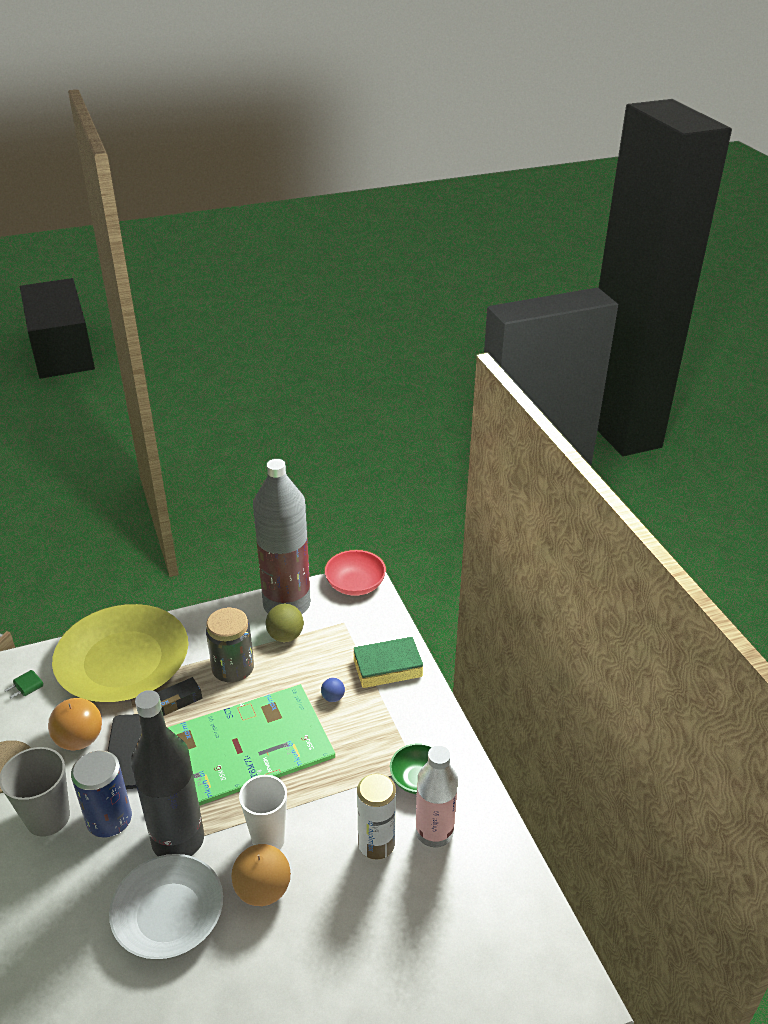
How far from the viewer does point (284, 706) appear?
159.7cm

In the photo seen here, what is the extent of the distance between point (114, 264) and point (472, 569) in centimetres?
131.2

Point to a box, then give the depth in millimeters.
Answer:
(179,696), 1594 millimeters

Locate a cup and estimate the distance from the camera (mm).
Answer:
(264, 801), 1400 mm

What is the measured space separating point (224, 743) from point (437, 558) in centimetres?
185.4

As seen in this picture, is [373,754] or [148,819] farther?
[373,754]

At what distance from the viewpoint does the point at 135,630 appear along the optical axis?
173.8 cm

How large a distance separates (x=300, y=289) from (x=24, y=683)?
3.586 meters

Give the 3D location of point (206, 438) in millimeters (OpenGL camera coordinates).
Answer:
(-702, 291, -3888)

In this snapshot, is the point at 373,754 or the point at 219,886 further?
the point at 373,754

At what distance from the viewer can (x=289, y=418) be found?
4.003 meters

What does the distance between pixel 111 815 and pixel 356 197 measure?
5.073 metres

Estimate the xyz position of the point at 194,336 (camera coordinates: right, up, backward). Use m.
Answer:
(-0.875, 0.811, -4.541)

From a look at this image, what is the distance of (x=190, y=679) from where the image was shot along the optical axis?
162.3 centimetres

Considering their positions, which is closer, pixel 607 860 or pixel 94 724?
pixel 94 724

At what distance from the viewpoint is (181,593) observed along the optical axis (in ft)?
10.468

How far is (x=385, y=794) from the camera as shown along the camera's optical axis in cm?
132.1

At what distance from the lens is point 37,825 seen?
1.397 m

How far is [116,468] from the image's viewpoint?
3.728m
